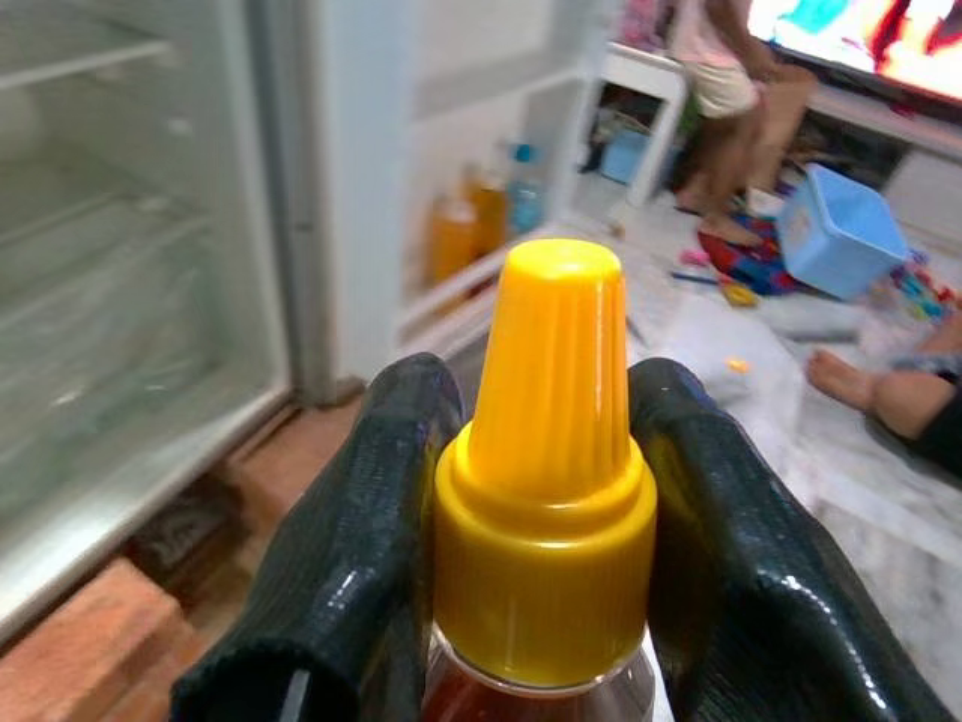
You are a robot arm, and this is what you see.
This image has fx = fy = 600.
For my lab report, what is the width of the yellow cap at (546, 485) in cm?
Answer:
2.5 centimeters
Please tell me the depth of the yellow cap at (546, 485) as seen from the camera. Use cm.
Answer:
6.5 centimeters
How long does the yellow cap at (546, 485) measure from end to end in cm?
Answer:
5.5 centimeters
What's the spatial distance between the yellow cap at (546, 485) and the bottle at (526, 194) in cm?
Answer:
76.9 centimeters
